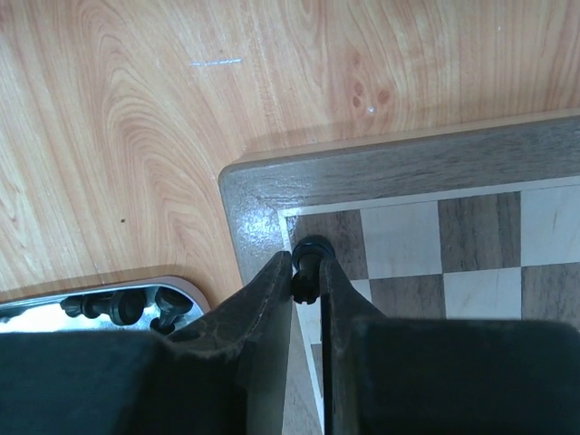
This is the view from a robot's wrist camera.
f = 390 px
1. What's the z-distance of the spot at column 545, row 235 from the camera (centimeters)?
13.8
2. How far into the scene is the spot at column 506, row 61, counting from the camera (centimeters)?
14.4
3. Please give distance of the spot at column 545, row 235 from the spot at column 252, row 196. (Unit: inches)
4.5
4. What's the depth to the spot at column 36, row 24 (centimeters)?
17.9
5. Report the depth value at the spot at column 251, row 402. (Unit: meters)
0.065
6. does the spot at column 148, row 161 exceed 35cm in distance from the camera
no
